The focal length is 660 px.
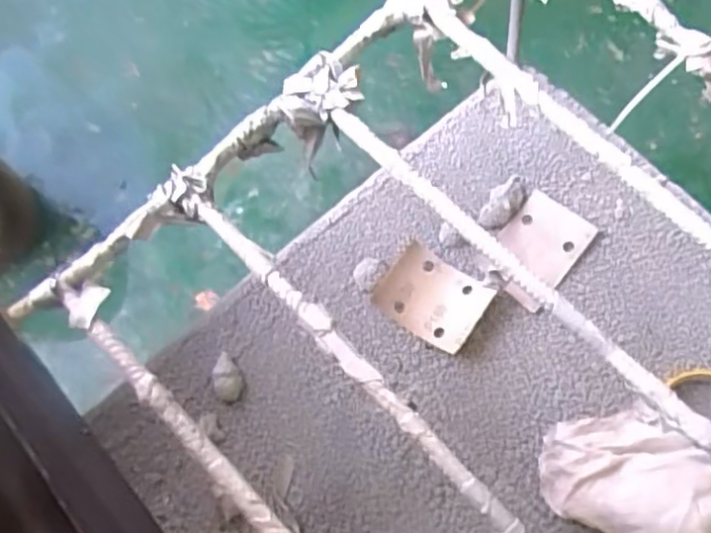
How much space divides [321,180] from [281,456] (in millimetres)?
833

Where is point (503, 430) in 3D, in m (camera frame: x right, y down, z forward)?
(0.123, 0.136, 0.527)

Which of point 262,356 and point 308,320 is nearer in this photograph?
point 308,320

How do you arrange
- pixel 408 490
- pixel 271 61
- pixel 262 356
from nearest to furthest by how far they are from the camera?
pixel 408 490 < pixel 262 356 < pixel 271 61

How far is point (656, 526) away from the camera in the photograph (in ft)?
1.47

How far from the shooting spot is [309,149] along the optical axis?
1.644 ft

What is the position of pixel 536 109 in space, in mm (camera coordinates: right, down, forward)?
(129, -111, 460)

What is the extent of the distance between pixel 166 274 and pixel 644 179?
3.287ft

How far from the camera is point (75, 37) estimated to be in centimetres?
150.4

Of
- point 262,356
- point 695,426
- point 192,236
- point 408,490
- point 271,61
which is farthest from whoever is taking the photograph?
point 271,61

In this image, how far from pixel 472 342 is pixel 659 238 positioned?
0.639ft

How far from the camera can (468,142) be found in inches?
24.88

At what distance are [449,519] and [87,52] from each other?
133.5 cm

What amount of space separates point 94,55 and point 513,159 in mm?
1160

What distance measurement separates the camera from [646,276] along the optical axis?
0.56 m

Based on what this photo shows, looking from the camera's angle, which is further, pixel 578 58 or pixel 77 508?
pixel 578 58

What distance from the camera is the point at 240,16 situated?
58.41 inches

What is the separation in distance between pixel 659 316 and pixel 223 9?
1.25 metres

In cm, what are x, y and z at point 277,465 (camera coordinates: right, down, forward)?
(-6.3, 16.4, 54.5)

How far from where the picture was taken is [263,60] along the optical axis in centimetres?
142.6

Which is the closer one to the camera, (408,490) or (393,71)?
(408,490)

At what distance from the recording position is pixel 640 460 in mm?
474

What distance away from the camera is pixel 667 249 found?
561mm
